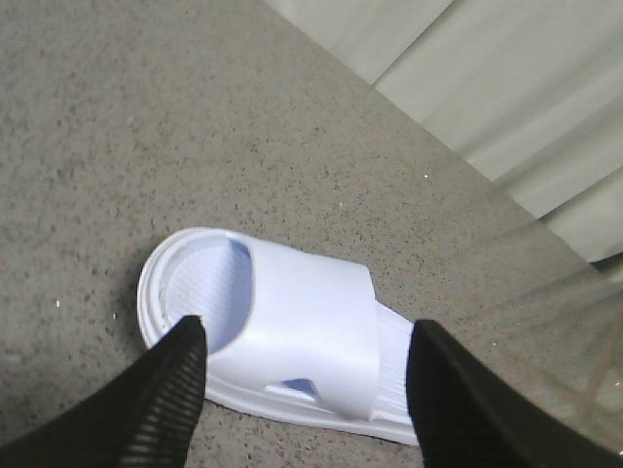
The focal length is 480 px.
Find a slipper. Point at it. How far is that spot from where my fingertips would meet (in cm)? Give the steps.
Where the fingertips would meet: at (310, 351), depth ~ 11.6 cm
Slipper: at (306, 351), depth ~ 24.0 cm
Ahead = object depth - fingertip depth = 24.0 - 11.6 = 12.4 cm
Right of the fingertips ~ -0.3 cm
Down from the fingertips ~ 3.5 cm
Straight-line distance = sqrt(ahead**2 + right**2 + down**2) = sqrt(12.4**2 + (-0.3)**2 + 3.5**2) = 12.9 cm
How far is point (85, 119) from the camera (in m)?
0.28
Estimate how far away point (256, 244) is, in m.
0.27
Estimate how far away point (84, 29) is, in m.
0.31
